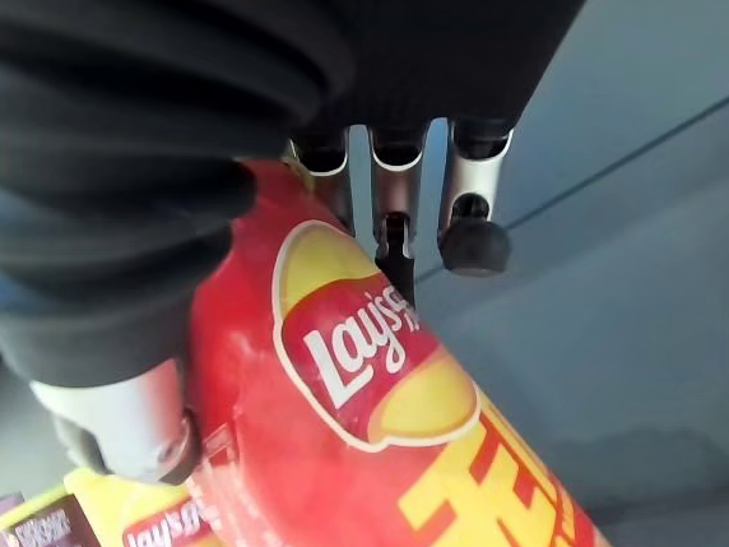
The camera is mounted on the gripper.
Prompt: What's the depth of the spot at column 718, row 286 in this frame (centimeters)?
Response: 24.9 centimeters

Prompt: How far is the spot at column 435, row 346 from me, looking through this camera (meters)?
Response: 0.106 meters

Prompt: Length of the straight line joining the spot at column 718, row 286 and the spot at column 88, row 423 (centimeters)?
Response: 32.2 centimeters

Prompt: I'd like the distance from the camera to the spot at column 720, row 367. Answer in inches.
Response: 9.9 inches

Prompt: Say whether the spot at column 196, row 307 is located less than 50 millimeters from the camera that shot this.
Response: nope

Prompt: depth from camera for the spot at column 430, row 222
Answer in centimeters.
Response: 33.0 centimeters

